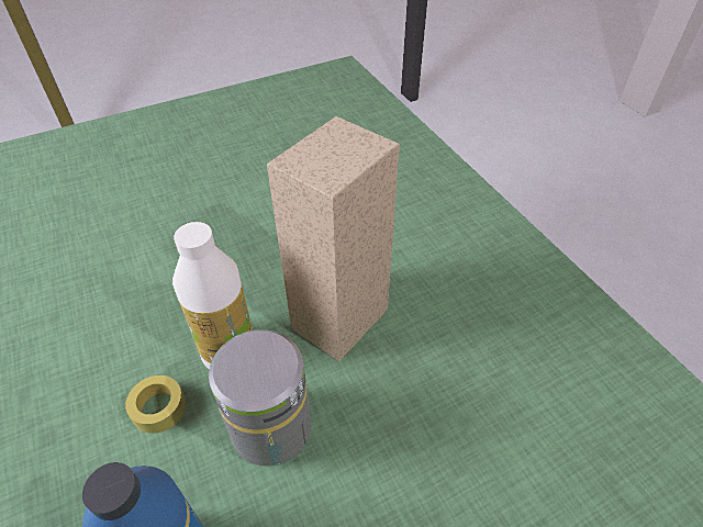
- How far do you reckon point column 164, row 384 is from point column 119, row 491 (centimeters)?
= 20
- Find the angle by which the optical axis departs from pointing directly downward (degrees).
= 42
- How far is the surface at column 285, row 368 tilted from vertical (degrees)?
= 90
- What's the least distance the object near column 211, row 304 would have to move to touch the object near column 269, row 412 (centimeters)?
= 4
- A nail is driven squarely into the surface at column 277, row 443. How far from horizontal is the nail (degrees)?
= 0
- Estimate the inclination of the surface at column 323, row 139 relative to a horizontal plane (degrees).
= 0
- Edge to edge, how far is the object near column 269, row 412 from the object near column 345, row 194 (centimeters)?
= 6
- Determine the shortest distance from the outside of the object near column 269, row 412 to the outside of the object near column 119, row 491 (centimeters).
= 6
